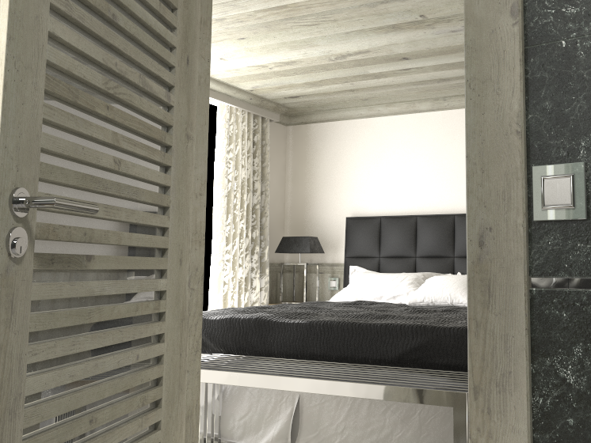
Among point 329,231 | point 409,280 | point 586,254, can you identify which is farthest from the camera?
point 329,231

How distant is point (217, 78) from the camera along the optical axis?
6311 millimetres

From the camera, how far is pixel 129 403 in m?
2.00

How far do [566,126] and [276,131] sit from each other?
628 centimetres

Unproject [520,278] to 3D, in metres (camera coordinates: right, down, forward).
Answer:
(0.52, 0.13, 1.56)

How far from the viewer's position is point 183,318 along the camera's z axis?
2.38 m

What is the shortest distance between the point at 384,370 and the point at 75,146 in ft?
7.88

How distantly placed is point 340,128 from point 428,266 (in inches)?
72.9

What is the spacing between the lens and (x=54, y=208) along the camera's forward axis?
4.87ft

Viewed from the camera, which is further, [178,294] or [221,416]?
[221,416]

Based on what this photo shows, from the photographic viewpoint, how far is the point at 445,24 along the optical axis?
15.3ft

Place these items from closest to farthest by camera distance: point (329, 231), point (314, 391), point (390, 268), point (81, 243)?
point (81, 243), point (314, 391), point (390, 268), point (329, 231)

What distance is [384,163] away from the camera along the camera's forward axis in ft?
23.6

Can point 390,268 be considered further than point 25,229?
Yes

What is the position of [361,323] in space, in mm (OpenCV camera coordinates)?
(385, 591, 4016)

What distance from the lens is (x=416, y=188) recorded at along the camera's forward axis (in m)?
6.97

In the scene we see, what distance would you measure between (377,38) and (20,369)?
13.3 ft

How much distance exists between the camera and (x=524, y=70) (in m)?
1.60

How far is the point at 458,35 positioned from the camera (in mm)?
4906

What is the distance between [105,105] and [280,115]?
5.83m

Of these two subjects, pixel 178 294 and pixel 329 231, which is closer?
pixel 178 294

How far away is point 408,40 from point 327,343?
7.77ft

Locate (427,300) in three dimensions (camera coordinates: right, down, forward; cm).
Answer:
(110, 66, 573)
